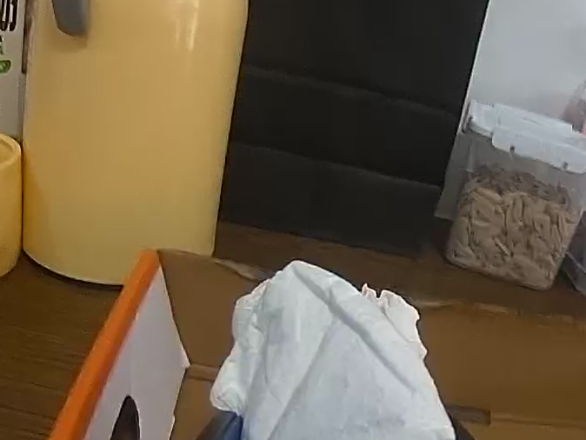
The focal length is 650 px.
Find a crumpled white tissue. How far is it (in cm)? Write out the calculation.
Location: (332, 408)
Opposite edges: (238, 416), (424, 357)
Apparent size = √((424 − 238)² + (416 − 357)²) = 195 px
Actual size ≈ 4.3 cm
Depth = focal length × actual size ÷ apparent size = 650 × 4.3 ÷ 195 = 14.3 cm
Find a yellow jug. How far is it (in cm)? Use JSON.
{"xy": [133, 61], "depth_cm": 33.9}
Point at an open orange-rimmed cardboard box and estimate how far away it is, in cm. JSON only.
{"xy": [98, 376], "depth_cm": 21.2}
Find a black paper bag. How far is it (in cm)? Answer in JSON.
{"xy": [359, 34], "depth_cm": 47.1}
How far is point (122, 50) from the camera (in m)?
0.333
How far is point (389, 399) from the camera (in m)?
0.131
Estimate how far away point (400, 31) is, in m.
0.467
